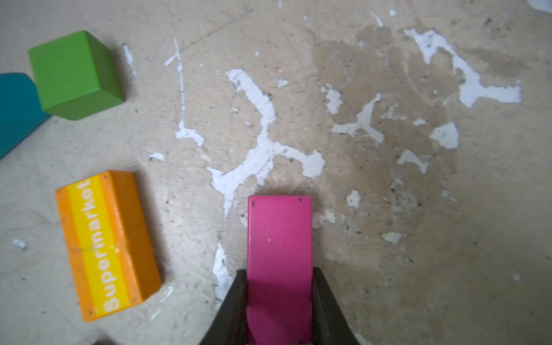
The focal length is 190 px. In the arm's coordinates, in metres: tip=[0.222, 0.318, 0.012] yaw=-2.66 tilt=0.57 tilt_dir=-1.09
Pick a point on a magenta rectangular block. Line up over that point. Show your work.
Magenta rectangular block: at (280, 216)
Spot straight below the gripper: (273, 282)
Gap right in the picture ≈ 0.004 m
Gap up in the picture ≈ 0.031 m
Picture right, in the arm's axes = (cos(yaw), sin(yaw)) = (cos(-2.66), sin(-2.66)) = (-0.886, -0.463)
Picture up, in the arm's axes = (-sin(yaw), cos(yaw)) = (0.463, -0.886)
Move = gap right × picture right + gap up × picture up = 0.004 × (-0.886, -0.463) + 0.031 × (0.463, -0.886) = (0.011, -0.029) m
New position = tip + move = (0.222, 0.318) + (0.011, -0.029) = (0.233, 0.289) m
Length of the move = √(0.011² + (-0.029)²) = 0.031 m
Lined up to begin with (within 0.02 m)? 0.031 ≥ 0.02, so no
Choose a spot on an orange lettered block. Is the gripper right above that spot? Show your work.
Orange lettered block: at (112, 259)
Spot straight below the gripper: (273, 282)
Gap right in the picture ≈ -0.071 m
Gap up in the picture ≈ 0.013 m
Picture right, in the arm's axes = (cos(yaw), sin(yaw)) = (cos(-2.66), sin(-2.66)) = (-0.886, -0.463)
Picture up, in the arm's axes = (-sin(yaw), cos(yaw)) = (0.463, -0.886)
Move = gap right × picture right + gap up × picture up = -0.071 × (-0.886, -0.463) + 0.013 × (0.463, -0.886) = (0.069, 0.021) m
New position = tip + move = (0.222, 0.318) + (0.069, 0.021) = (0.291, 0.339) m
Length of the move = √(0.069² + 0.021²) = 0.072 m
Lined up (within 0.02 m)? 0.072 ≥ 0.02, so no
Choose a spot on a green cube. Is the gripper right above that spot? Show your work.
Green cube: at (72, 62)
Spot straight below the gripper: (273, 282)
Gap right in the picture ≈ -0.096 m
Gap up in the picture ≈ 0.099 m
Picture right, in the arm's axes = (cos(yaw), sin(yaw)) = (cos(-2.66), sin(-2.66)) = (-0.886, -0.463)
Picture up, in the arm's axes = (-sin(yaw), cos(yaw)) = (0.463, -0.886)
Move = gap right × picture right + gap up × picture up = -0.096 × (-0.886, -0.463) + 0.099 × (0.463, -0.886) = (0.131, -0.043) m
New position = tip + move = (0.222, 0.318) + (0.131, -0.043) = (0.353, 0.275) m
Length of the move = √(0.131² + (-0.043)²) = 0.138 m
Lined up (within 0.02 m)? 0.138 ≥ 0.02, so no
